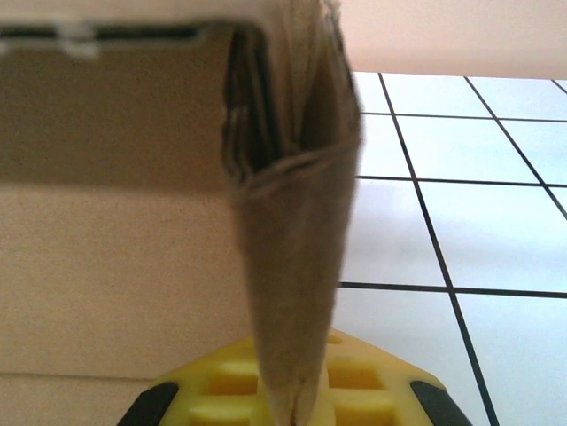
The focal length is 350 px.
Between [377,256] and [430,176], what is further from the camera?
[430,176]

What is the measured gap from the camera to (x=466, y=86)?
387 millimetres

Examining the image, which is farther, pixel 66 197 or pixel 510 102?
pixel 510 102

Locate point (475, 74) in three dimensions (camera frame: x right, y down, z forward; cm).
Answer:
(23.1, -17.1, 41.7)

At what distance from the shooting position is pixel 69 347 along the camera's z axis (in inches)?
5.30

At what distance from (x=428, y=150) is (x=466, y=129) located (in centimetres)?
5.9

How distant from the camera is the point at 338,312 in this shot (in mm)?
190

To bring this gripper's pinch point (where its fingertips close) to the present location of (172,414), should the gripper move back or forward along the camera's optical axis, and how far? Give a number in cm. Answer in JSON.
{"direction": "back", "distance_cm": 3.8}

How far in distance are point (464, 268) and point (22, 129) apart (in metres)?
0.221

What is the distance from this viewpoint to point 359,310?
19.1 cm

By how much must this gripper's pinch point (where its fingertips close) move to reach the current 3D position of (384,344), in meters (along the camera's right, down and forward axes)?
(0.049, 0.030, 0.084)

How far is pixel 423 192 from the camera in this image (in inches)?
10.26

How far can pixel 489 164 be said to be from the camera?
285 mm

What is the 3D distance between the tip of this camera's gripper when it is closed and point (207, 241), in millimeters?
36

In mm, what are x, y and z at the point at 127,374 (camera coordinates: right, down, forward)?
(-66, 66, 146)

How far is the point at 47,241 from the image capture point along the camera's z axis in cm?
9.9

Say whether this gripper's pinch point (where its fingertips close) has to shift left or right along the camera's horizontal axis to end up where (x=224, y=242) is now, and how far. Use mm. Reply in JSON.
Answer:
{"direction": "left", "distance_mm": 18}

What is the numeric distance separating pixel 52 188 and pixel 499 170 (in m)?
0.303

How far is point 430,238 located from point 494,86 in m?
0.265

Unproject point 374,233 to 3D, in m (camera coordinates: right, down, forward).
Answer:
(0.060, 0.011, 0.230)

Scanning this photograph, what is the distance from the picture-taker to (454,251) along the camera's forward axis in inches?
8.66

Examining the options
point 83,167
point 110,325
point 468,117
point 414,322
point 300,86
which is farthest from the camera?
point 468,117

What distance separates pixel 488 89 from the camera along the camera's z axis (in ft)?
1.251

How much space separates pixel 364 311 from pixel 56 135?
16.3 centimetres

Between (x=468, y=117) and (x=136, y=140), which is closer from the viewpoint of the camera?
(x=136, y=140)

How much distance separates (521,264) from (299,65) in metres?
0.217

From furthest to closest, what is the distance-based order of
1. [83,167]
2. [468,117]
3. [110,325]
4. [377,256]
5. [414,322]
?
[468,117] → [377,256] → [414,322] → [110,325] → [83,167]
